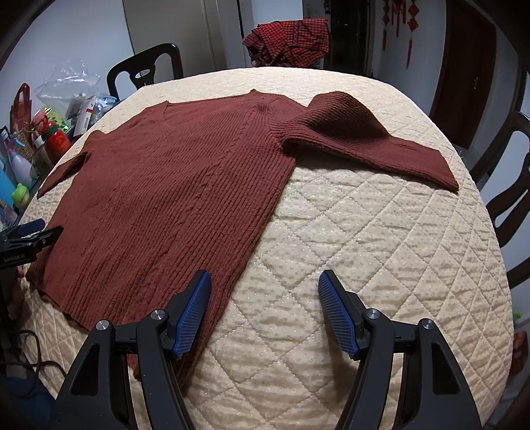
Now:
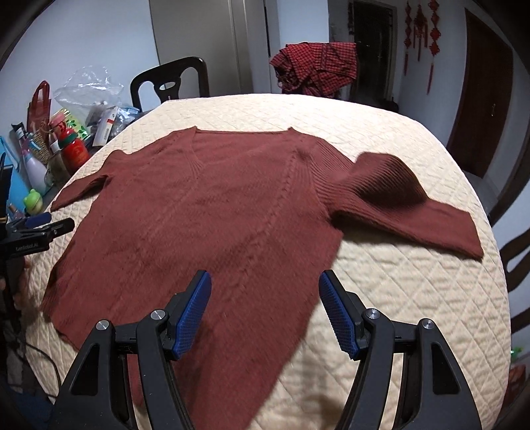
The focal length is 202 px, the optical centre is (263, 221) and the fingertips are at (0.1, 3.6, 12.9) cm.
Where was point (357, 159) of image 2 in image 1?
[311, 102]
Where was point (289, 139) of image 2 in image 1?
[252, 99]
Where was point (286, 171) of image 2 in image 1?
[245, 121]
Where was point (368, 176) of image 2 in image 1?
[318, 110]
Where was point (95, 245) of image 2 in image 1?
[75, 207]
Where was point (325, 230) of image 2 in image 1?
[277, 157]
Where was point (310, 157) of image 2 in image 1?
[269, 109]
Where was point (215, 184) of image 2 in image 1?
[181, 138]
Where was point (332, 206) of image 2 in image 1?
[283, 137]
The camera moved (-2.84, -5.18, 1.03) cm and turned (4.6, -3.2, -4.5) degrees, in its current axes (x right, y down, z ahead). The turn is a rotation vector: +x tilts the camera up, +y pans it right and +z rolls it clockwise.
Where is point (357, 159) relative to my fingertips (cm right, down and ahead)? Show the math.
In image 1: (311, 102)
Lens distortion: too large to triangulate
Estimated depth ~ 21.0 cm
Right of the camera ~ 11.0 cm
Down from the camera ~ -7.2 cm
From the fingertips = (right, down, depth) - fingertips = (11.0, -7.2, 21.0) - (0.1, 3.6, 12.9) = (10.9, -10.8, 8.1) cm
Between the fingers? no
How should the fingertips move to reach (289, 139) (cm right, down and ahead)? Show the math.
In image 1: (252, 99)
Lens distortion: too large to triangulate
Estimated depth ~ 29.7 cm
Right of the camera ~ 4.1 cm
Down from the camera ~ -12.9 cm
From the fingertips = (right, down, depth) - fingertips = (4.1, -12.9, 29.7) - (0.1, 3.6, 12.9) = (4.0, -16.5, 16.8) cm
Between the fingers? no
